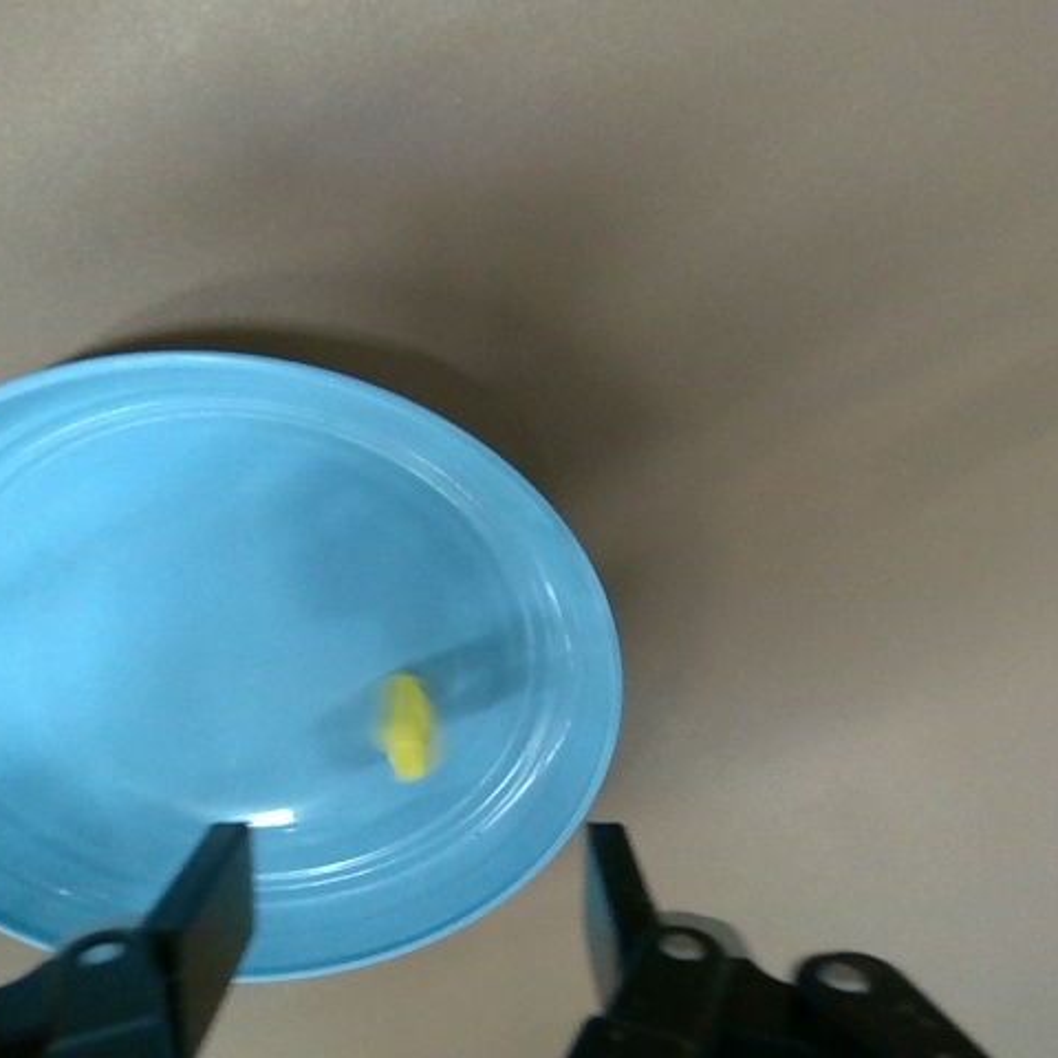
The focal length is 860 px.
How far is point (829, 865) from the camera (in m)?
0.300
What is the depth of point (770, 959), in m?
0.321
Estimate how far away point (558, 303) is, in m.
0.198
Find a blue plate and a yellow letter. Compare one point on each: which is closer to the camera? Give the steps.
Blue plate: at (25, 596), depth ≈ 21.3 cm
Yellow letter: at (408, 728), depth ≈ 23.6 cm
Compare the depths: 21.3 < 23.6
Closer to the camera: blue plate
